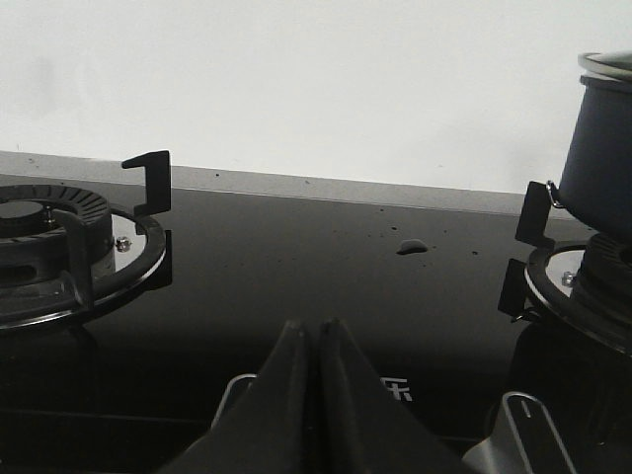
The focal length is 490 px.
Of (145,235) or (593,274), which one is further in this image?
(145,235)

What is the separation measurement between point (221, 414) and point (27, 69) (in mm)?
512

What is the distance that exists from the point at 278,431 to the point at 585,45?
1.916ft

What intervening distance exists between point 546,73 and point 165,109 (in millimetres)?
421

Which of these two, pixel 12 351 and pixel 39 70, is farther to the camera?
pixel 39 70

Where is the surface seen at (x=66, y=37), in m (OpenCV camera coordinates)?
(-0.265, -0.192, 0.522)

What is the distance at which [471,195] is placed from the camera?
557 millimetres

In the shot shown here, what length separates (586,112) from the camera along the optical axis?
301mm

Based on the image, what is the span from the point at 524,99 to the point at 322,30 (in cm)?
23.5

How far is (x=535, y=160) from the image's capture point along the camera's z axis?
1.861ft

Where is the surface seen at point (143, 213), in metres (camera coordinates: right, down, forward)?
(-0.139, -0.003, 0.394)

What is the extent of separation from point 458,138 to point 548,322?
29.3 centimetres

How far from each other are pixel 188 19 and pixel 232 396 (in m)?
0.446

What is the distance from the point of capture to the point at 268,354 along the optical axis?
262 millimetres

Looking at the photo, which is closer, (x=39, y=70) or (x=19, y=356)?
(x=19, y=356)

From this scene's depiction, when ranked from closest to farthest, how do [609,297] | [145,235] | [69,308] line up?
[69,308] → [609,297] → [145,235]

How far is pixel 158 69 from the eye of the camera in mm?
533

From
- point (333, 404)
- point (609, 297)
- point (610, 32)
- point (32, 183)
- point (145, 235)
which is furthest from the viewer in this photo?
point (610, 32)

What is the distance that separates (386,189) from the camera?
558 mm

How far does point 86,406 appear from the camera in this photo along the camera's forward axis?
0.219 metres

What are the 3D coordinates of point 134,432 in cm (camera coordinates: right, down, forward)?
(-7.7, 9.0, 20.7)

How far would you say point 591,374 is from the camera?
0.266 m

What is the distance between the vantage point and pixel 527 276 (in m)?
0.352
